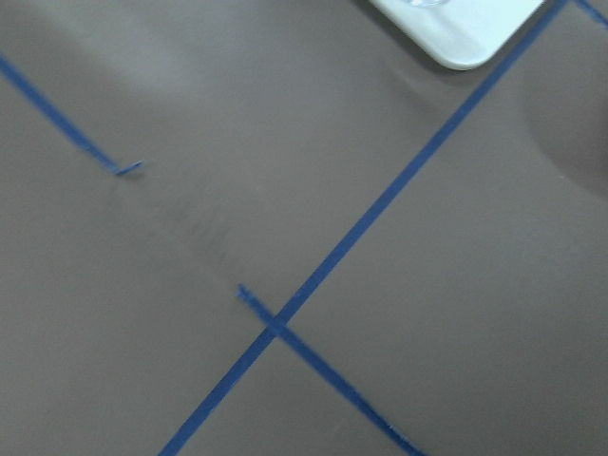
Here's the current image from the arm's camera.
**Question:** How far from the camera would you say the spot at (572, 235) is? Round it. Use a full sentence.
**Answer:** Judging by eye, the spot at (572, 235) is 37 cm from the camera.

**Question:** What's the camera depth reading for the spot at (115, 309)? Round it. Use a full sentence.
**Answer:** The spot at (115, 309) sits 32 cm from the camera.

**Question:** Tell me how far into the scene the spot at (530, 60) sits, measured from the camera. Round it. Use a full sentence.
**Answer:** The spot at (530, 60) is at a depth of 39 cm.

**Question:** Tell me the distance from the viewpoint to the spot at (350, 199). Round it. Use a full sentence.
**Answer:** The camera sees the spot at (350, 199) at a depth of 35 cm.

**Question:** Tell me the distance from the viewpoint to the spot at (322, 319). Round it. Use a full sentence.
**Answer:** The estimated depth of the spot at (322, 319) from the camera is 33 cm.

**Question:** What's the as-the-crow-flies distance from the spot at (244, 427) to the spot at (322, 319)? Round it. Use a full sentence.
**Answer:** Taking depth into account, the spot at (244, 427) and the spot at (322, 319) are 9 cm apart.

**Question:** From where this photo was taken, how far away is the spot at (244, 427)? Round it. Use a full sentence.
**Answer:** The camera is separated from the spot at (244, 427) by 31 cm.

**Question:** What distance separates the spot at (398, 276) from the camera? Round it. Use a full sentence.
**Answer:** The picture puts the spot at (398, 276) at a depth of 34 cm.

